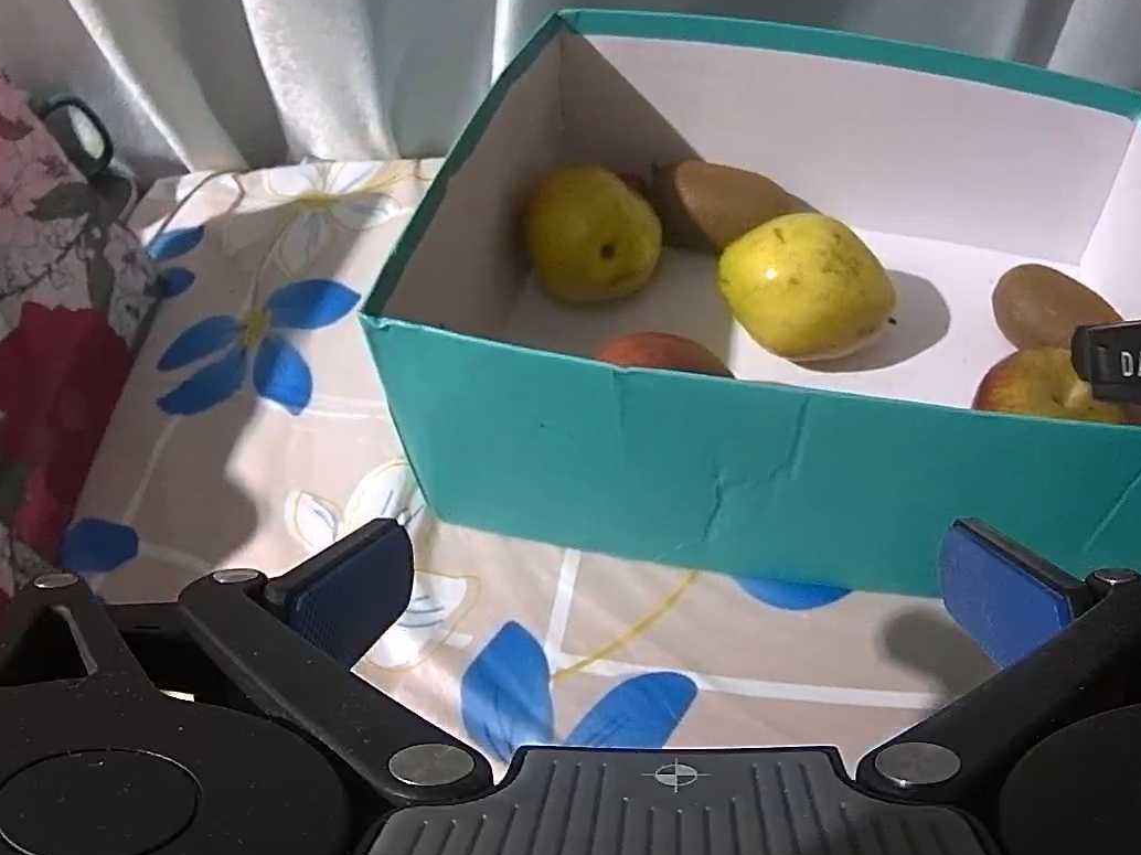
Query: Is the teal box at (968,167) neither right of the centre nor in the exact middle of the photo?
Result: no
Query: Is the yellow pear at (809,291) farther from the right or left edge of the photo?
Result: left
Query: Is the left half of the image free of the yellow pear?
Result: yes
